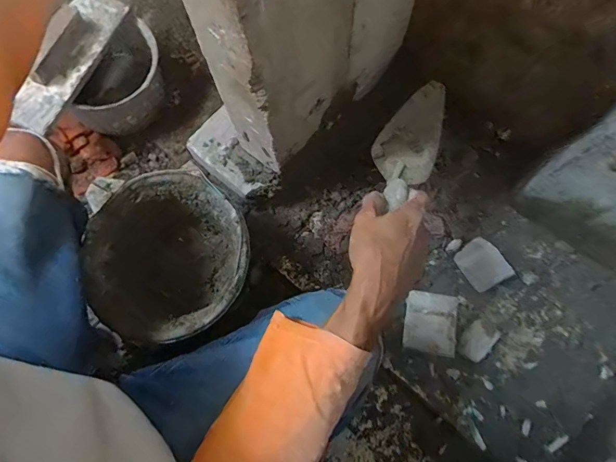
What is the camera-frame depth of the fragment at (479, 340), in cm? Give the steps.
Edge pixels: (489, 322), (464, 357)
True size parallel to the image plane: about 7.8 cm
Size in pixels = sqrt((489 - 464)^2 + (357 - 322)^2) = 43 px
Focal length: about 370 px
Distance from the camera = focal length * true size / size in pixels = 370 * 7.8 / 43 = 67.1 cm
